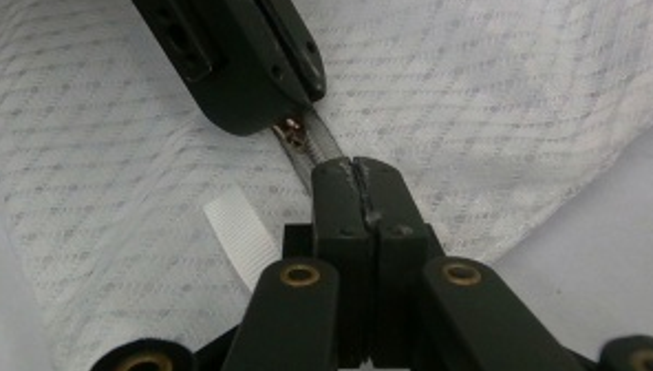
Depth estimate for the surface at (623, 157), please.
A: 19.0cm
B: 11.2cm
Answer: B: 11.2cm
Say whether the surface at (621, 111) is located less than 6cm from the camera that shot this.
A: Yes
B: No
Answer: B: No
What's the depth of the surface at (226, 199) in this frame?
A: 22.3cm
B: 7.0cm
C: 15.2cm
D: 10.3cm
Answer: D: 10.3cm
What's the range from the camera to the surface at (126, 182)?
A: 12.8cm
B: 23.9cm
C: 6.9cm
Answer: A: 12.8cm
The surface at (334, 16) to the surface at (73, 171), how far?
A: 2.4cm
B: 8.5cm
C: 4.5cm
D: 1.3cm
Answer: B: 8.5cm
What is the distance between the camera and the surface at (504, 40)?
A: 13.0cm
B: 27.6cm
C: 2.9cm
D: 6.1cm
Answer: A: 13.0cm
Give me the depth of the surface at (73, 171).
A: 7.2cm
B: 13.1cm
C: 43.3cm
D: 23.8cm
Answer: B: 13.1cm
